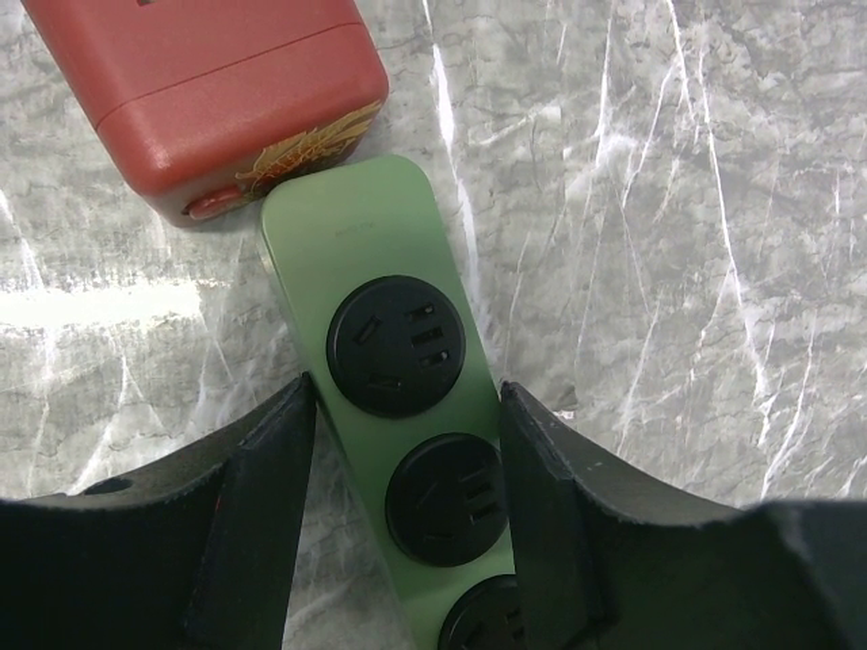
To slide the red box located at (217, 81) toward the centre of the photo, which side of it should I push, right or left?
Left

If this photo were flipped left-to-right, on which side would the red box located at (217, 81) appear, right or left?
Right

